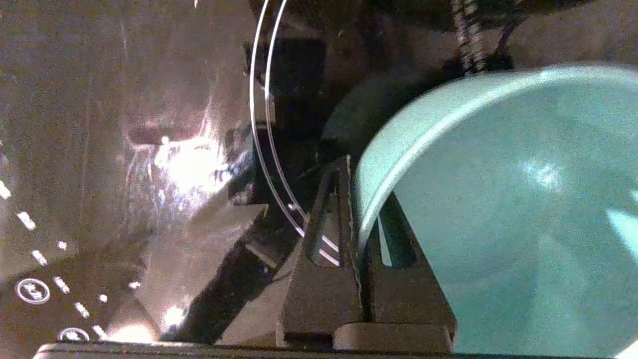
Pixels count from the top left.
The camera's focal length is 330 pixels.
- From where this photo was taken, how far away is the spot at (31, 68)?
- It's 109 mm away.
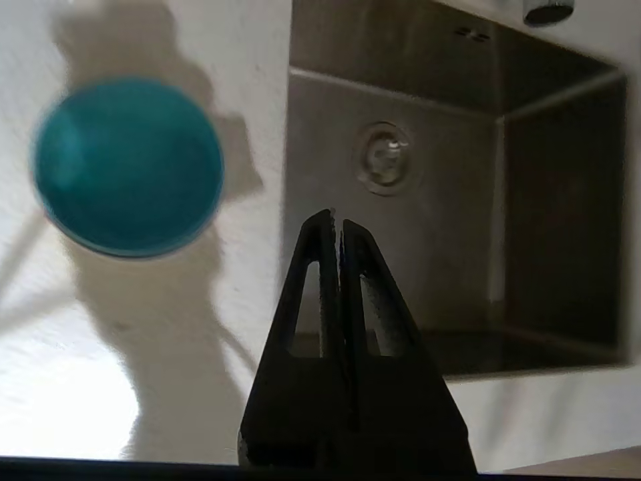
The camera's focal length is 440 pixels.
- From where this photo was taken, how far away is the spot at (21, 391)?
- It's 284 mm away.
